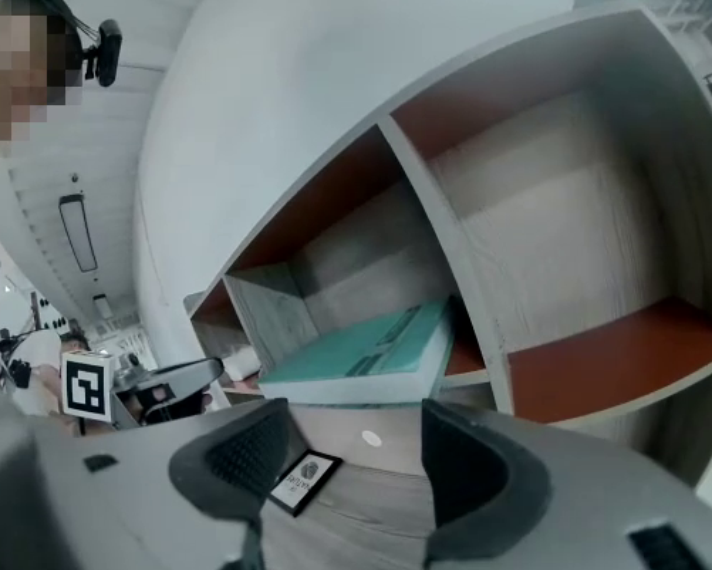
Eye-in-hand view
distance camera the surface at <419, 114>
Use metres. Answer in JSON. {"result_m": 0.150}
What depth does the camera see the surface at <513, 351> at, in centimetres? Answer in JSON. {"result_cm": 23.7}
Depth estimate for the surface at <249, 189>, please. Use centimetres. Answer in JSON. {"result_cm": 43.2}
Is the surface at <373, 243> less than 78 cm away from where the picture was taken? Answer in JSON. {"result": true}
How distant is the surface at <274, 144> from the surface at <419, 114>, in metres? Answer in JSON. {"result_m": 0.331}
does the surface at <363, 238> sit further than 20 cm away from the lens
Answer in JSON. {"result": true}
